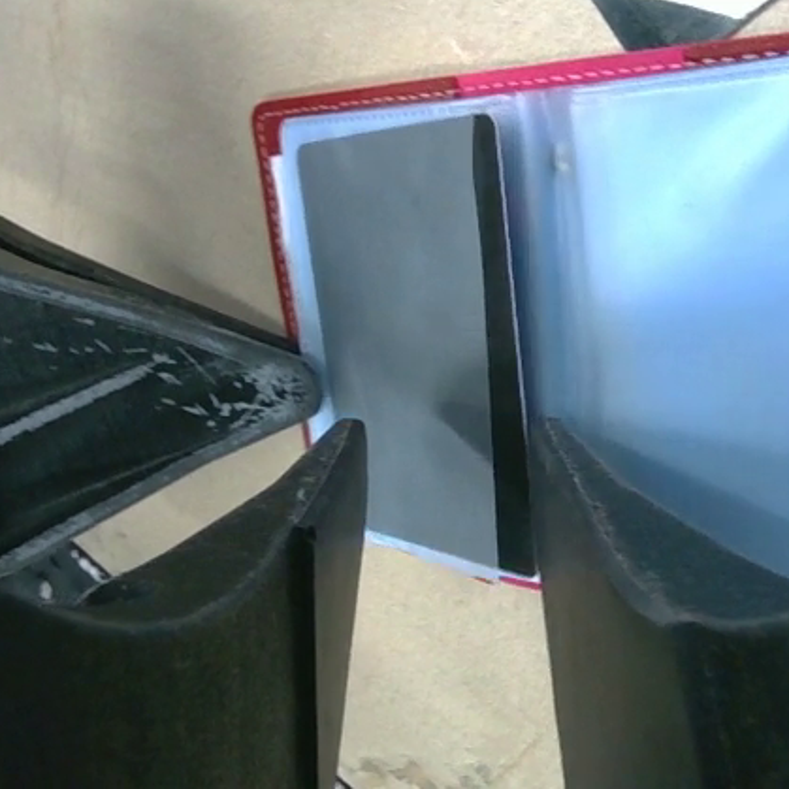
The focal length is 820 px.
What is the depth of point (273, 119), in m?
0.180
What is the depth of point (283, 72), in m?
0.177
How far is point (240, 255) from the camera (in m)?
0.204
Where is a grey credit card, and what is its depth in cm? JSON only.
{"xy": [403, 215], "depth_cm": 15.7}
